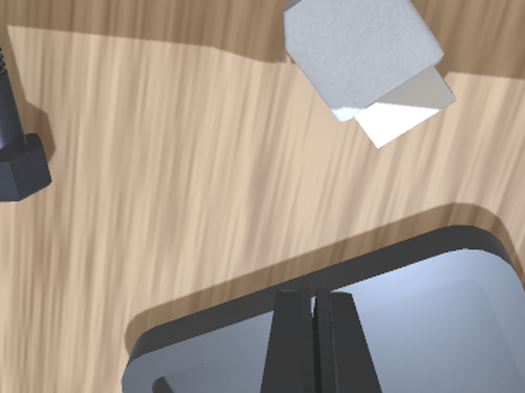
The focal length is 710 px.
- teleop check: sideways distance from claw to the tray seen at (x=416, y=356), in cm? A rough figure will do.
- 3 centimetres to the right.
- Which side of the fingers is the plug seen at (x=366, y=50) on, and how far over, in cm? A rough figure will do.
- 1 centimetre to the right.
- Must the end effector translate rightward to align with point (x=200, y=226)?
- No.
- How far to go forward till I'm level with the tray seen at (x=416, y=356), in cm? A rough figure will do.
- Roughly 3 centimetres.
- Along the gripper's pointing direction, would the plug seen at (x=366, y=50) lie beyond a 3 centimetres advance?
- Yes.
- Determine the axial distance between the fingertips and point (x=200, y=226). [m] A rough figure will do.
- Roughly 0.05 metres.
